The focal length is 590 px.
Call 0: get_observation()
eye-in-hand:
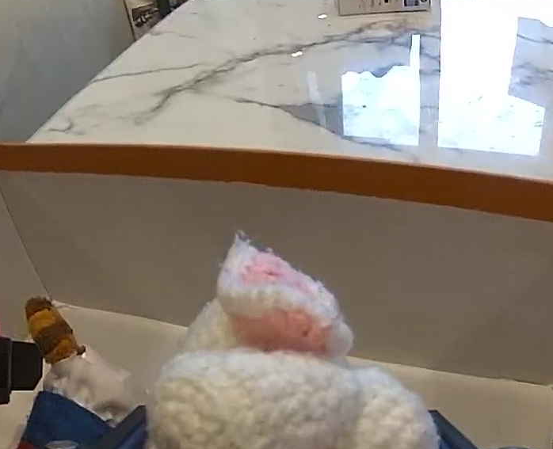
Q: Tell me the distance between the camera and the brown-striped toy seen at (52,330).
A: 21.6 cm.
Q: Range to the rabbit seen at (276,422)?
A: 9.2 cm.
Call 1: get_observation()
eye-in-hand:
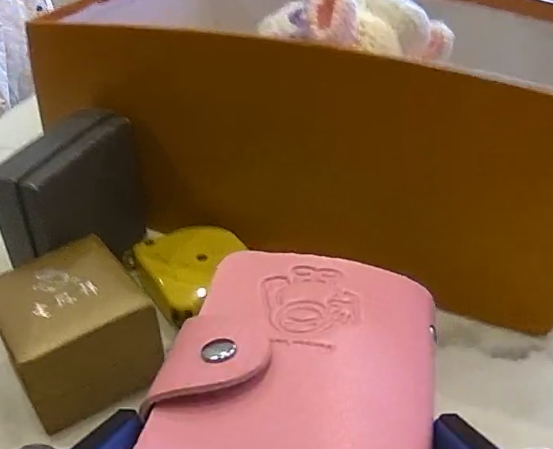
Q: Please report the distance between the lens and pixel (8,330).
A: 20.1 cm.
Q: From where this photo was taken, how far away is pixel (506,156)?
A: 22.1 cm.
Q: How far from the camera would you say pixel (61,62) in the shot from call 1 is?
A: 28.8 cm.
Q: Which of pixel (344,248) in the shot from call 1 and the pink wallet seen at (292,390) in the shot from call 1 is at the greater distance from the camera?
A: Pixel (344,248) in the shot from call 1.
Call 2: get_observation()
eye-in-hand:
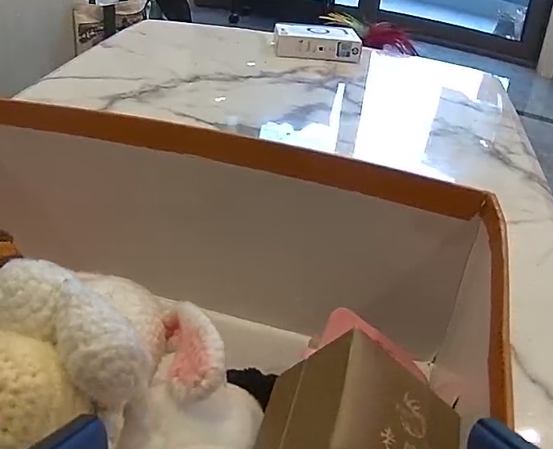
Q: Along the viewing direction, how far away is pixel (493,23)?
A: 270.9 cm.
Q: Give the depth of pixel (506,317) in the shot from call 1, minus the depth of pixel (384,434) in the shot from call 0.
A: 16.4 cm.
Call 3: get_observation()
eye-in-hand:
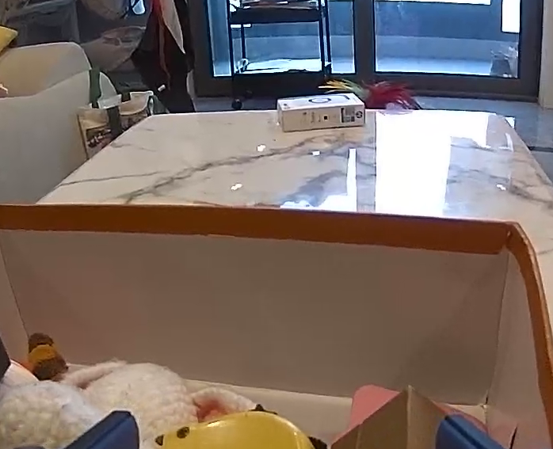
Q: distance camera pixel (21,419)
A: 16.4 cm.
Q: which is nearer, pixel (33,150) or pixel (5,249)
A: Pixel (5,249).
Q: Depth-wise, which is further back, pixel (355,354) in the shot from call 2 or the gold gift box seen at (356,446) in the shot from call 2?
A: Pixel (355,354) in the shot from call 2.
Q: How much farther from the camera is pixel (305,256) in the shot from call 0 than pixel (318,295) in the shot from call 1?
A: 9.5 cm.
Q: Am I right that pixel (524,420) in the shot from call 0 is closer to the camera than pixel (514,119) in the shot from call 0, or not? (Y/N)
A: Y.
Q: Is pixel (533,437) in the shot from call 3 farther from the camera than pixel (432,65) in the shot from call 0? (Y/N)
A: N.
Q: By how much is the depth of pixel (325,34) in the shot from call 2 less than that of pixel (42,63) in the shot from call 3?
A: 66.3 cm.
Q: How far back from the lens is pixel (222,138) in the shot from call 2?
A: 28.2 cm.
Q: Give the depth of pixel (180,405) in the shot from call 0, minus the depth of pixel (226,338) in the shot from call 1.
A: -4.5 cm.
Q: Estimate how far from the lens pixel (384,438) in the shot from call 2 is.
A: 16.3 cm.
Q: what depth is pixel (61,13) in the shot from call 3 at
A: 184.6 cm.
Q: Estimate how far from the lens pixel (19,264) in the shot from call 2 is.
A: 18.4 cm.
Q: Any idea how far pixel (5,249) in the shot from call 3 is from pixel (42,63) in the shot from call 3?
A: 130.1 cm.
